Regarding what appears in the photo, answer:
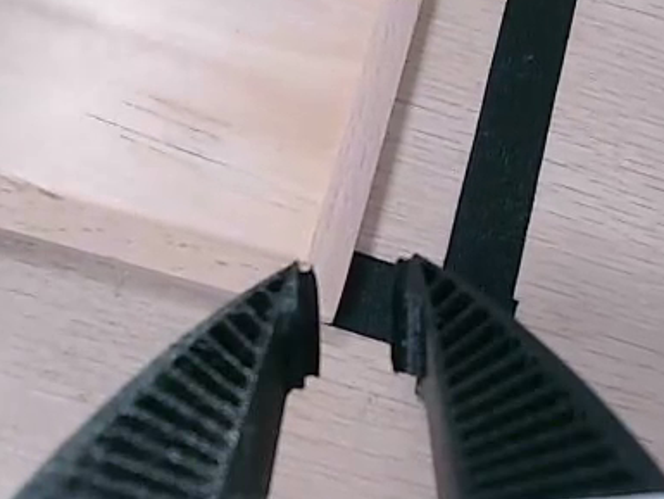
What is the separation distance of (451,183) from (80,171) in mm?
91

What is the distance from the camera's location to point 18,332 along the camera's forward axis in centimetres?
18.5

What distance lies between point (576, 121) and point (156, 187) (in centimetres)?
10.9

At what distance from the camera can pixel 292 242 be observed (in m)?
0.190

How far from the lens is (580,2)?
8.16 inches

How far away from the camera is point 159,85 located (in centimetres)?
19.6

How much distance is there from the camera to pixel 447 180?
7.71 inches

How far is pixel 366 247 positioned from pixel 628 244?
0.066 m

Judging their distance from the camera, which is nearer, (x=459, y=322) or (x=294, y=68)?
(x=459, y=322)

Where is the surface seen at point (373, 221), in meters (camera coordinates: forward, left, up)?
(0.193, -0.010, 0.007)

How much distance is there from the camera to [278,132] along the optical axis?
195 millimetres

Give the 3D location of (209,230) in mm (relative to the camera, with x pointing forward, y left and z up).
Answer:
(189, 29, 5)

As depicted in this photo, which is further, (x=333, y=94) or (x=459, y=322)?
(x=333, y=94)

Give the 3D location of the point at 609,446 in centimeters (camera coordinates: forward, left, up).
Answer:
(9.1, -3.2, -2.3)

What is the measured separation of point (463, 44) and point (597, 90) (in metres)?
0.038

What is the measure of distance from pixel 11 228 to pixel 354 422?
9.0 cm

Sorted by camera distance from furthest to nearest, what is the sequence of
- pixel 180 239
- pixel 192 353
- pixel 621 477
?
1. pixel 180 239
2. pixel 192 353
3. pixel 621 477

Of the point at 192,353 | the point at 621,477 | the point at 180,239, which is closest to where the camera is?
the point at 621,477

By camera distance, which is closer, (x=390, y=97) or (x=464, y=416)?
(x=464, y=416)

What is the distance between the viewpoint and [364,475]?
0.182m

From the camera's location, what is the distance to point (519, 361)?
0.107m

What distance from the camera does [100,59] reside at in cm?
19.6

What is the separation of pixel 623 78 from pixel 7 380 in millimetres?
169
